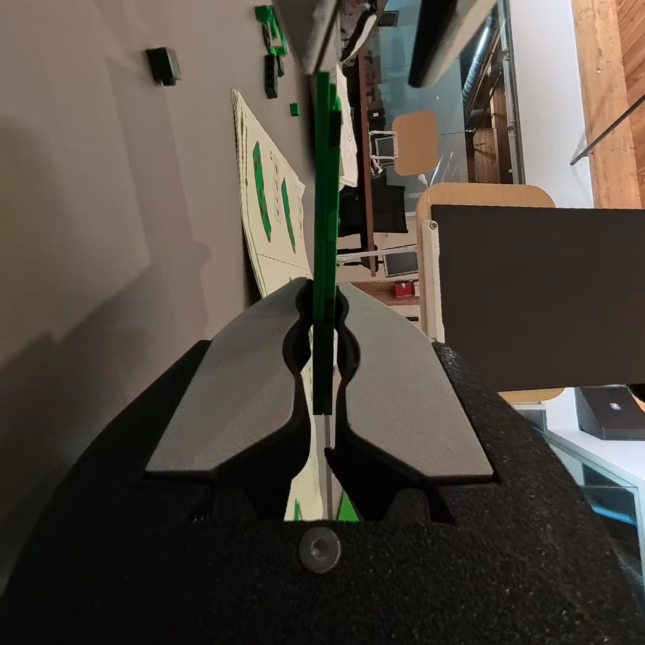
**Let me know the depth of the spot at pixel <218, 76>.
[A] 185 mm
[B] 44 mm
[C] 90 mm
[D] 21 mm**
[A]

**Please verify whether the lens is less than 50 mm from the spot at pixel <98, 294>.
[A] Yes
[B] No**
[B]

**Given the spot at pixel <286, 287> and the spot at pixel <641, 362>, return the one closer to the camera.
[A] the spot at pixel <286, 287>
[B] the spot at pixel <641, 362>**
[A]

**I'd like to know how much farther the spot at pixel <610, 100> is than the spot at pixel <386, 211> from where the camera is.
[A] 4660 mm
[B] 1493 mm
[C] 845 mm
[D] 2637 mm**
[C]

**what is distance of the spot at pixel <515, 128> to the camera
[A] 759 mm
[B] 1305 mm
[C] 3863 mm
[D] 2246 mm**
[C]

